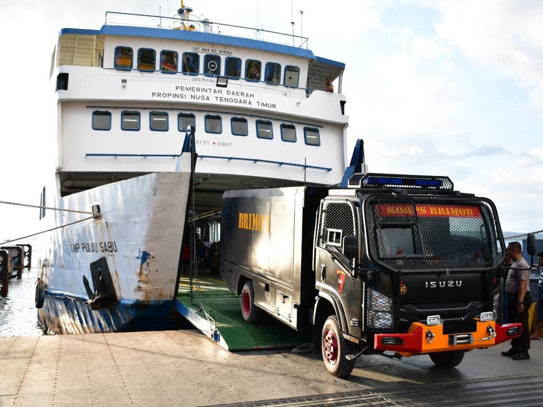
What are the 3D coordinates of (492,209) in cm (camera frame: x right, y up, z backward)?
(256, -7, -611)

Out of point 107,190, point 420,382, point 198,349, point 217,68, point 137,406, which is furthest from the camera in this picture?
point 217,68

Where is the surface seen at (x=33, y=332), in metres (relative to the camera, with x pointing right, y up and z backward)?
(-8.63, -4.69, -18.95)

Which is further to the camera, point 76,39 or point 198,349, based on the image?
point 76,39

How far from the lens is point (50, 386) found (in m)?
5.50

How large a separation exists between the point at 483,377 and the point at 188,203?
16.8 feet

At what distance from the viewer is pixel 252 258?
335 inches

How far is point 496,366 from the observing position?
674cm

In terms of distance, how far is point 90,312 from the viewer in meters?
10.7

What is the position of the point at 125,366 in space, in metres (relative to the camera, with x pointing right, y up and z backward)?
(-1.78, -1.98, -6.38)

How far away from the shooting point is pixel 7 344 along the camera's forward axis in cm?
738

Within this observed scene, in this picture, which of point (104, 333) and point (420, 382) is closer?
point (420, 382)

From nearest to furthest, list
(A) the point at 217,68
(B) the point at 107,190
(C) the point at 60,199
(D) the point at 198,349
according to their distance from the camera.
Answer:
1. (D) the point at 198,349
2. (B) the point at 107,190
3. (C) the point at 60,199
4. (A) the point at 217,68

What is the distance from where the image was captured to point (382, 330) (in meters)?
5.38

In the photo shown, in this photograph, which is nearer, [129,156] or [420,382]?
[420,382]

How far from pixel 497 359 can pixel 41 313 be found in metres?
13.2

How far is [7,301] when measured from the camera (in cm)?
2502

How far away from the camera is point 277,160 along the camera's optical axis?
1296cm

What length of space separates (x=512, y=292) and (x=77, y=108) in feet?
31.9

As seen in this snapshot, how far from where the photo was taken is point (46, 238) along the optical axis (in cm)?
1393

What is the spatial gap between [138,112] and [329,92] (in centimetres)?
505

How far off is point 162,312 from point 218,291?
7.86 feet

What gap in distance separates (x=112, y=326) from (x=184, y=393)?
488 cm
